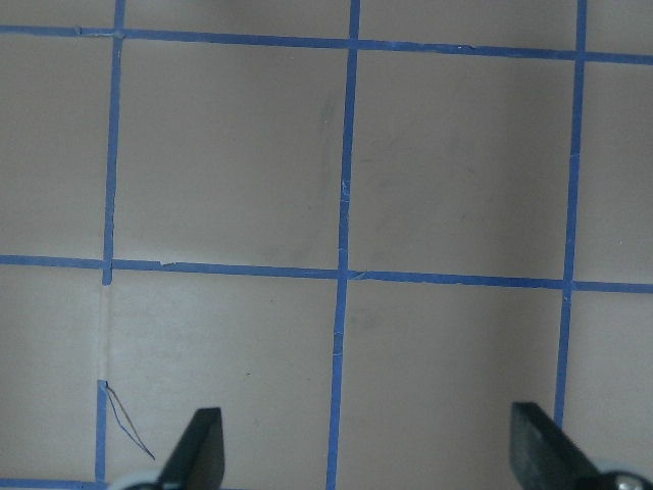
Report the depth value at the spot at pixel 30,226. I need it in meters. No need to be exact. 0.49 m.
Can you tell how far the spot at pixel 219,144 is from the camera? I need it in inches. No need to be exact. 19 in.
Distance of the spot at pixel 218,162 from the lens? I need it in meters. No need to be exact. 0.49 m.
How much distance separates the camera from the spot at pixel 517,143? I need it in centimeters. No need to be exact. 49 cm.
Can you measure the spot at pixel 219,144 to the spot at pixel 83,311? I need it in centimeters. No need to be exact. 23 cm.
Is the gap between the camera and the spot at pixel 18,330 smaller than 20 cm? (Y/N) N.
